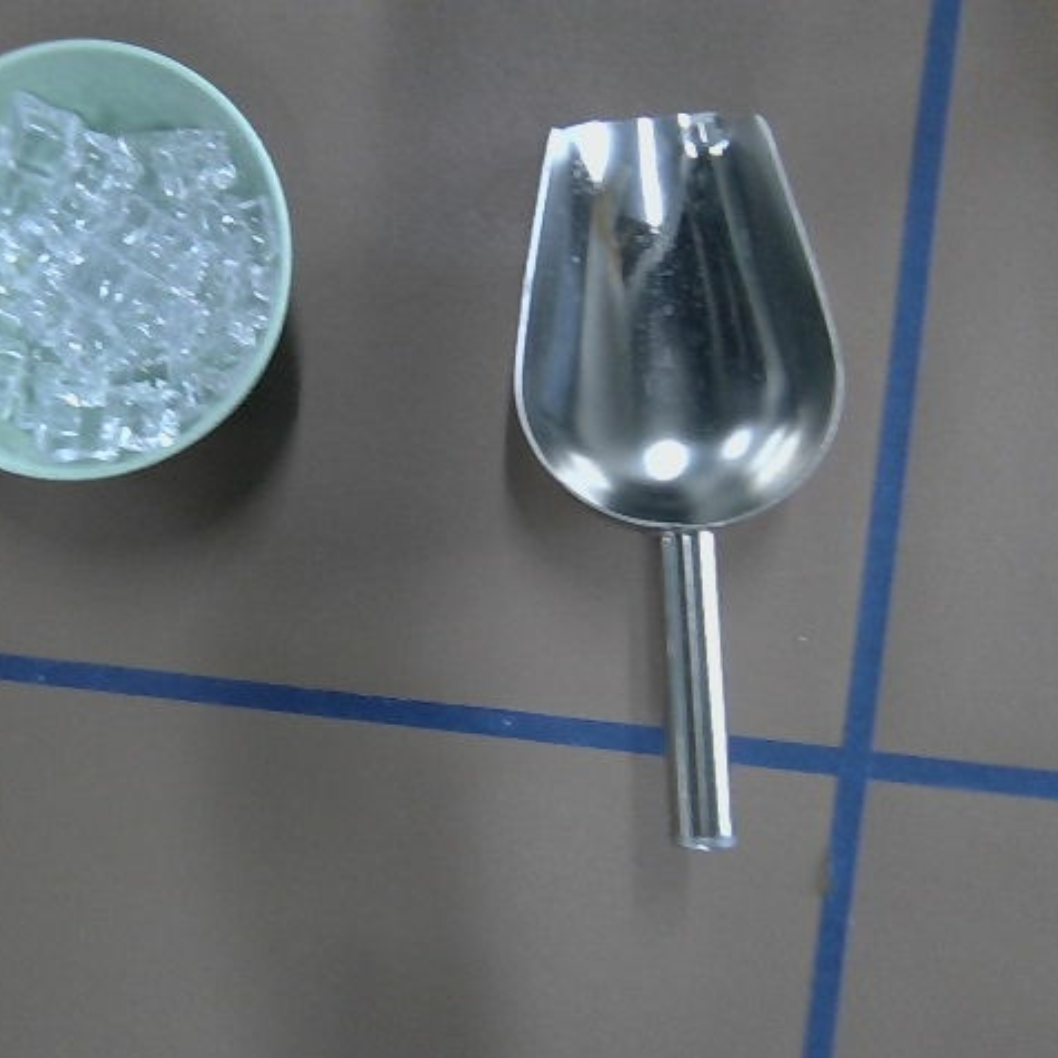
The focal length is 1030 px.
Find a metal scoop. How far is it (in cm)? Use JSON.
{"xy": [674, 361], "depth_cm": 33.1}
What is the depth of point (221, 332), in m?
0.340
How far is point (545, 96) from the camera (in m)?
0.359
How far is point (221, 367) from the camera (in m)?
0.341
